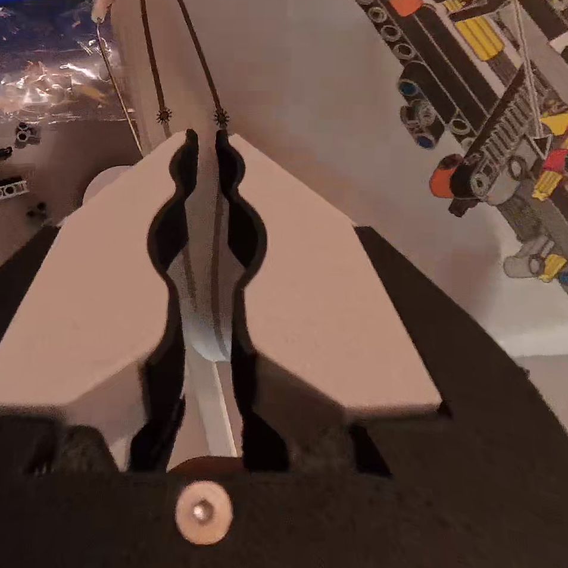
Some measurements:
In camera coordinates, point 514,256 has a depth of 5.2 inches.
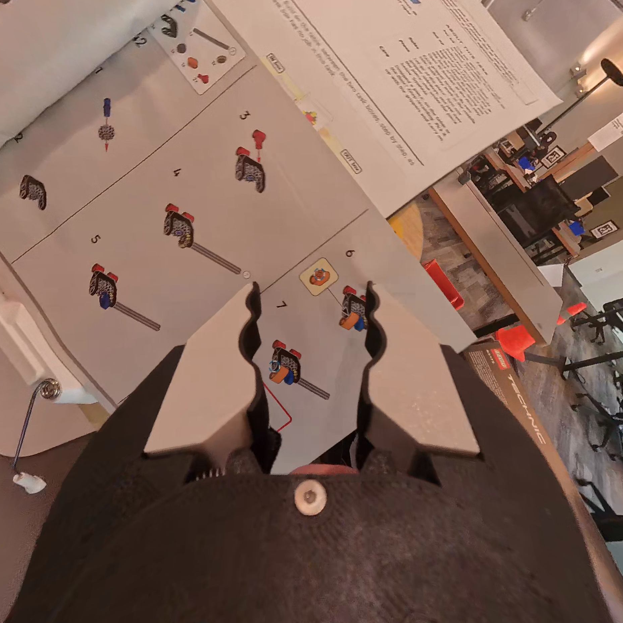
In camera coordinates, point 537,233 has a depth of 111.7 inches.
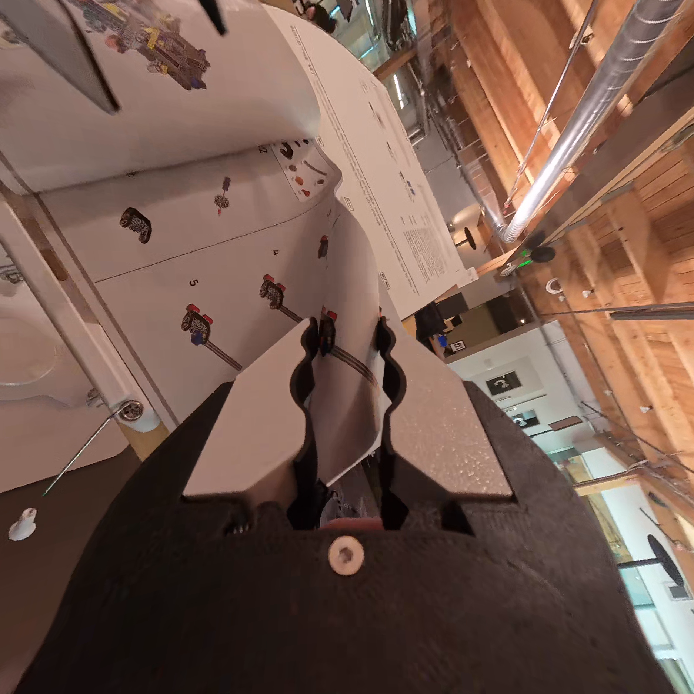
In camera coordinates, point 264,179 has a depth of 8.9 inches.
